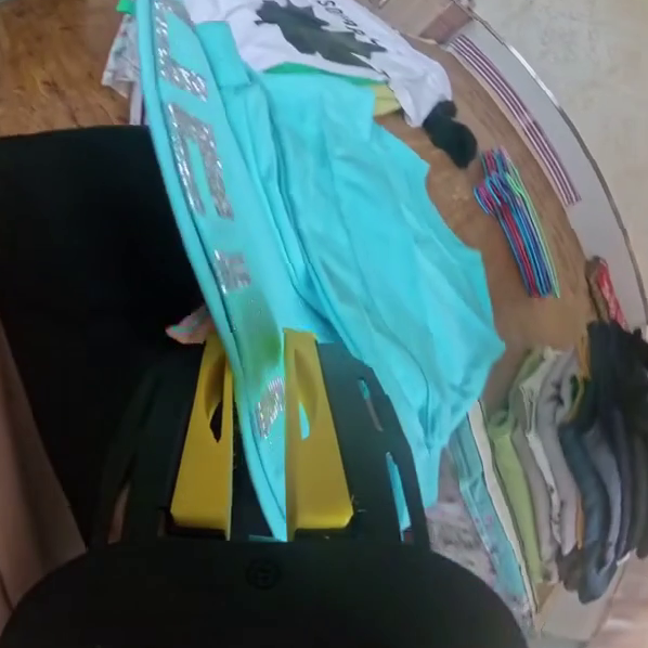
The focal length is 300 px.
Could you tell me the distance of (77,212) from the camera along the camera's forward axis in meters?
0.16

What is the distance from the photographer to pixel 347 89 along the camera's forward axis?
1.488ft

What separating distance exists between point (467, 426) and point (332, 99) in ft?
2.04

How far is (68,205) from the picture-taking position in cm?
15.5

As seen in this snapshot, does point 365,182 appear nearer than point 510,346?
Yes

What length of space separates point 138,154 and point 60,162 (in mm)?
69

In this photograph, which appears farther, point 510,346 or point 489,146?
point 489,146

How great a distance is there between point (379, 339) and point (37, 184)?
33.9 centimetres

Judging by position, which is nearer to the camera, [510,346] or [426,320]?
[426,320]

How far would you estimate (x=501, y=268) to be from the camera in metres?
0.74

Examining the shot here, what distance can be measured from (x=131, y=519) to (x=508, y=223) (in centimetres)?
102.1

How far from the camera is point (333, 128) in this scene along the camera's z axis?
426 mm

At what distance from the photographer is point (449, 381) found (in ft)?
1.52

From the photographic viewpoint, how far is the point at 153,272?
20.1 centimetres

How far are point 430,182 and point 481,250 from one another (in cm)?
20.3

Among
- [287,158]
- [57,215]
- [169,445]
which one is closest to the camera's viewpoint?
[169,445]

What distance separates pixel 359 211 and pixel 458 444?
1.569 feet

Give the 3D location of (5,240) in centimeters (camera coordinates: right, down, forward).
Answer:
(-19.2, -5.7, 11.4)

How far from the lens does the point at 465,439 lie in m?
0.55

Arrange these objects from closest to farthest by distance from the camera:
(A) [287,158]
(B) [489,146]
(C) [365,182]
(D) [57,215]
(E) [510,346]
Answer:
(D) [57,215], (A) [287,158], (C) [365,182], (E) [510,346], (B) [489,146]

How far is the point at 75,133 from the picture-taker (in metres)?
0.17

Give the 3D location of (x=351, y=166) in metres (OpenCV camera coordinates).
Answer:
(0.049, -0.236, 0.428)

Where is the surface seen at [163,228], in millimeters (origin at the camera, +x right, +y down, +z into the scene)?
(-126, -79, 212)
